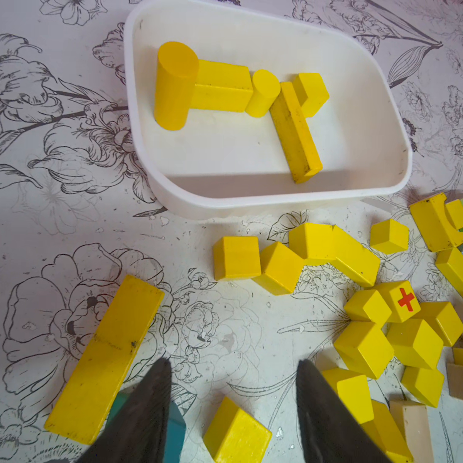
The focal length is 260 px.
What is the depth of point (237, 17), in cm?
21.6
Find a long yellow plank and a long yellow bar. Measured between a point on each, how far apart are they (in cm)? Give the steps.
Long yellow plank: at (80, 412), depth ≈ 15.3 cm
Long yellow bar: at (293, 130), depth ≈ 25.6 cm
Offset across the image ≈ 24.2 cm
Depth offset = 25.6 - 15.3 = 10.3 cm
Distance = √(offset across the image² + depth offset²) = √(24.2² + 10.3²) = 26.3 cm
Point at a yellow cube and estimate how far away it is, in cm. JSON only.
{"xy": [237, 438], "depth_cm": 16.4}
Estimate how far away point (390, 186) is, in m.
0.226
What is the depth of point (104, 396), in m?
0.159
